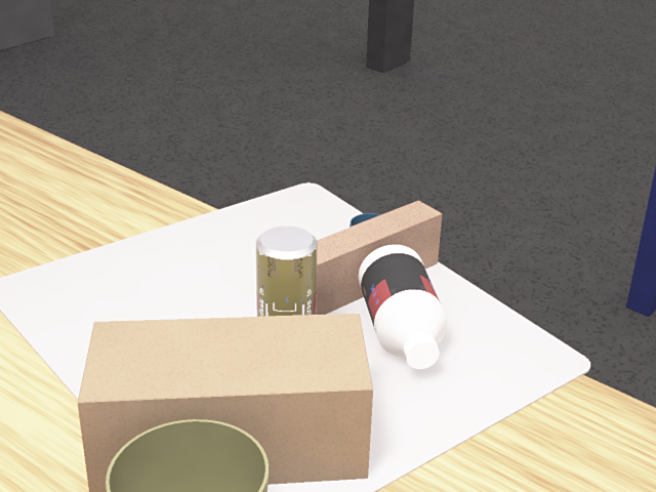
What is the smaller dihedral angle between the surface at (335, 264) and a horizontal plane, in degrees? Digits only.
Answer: 90
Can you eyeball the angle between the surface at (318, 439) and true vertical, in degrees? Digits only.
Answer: 0
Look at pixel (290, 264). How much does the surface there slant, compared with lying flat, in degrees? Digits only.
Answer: 90
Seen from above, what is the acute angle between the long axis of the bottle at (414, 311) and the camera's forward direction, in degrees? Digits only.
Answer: 10
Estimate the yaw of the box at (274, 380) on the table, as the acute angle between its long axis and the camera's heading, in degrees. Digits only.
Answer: 85
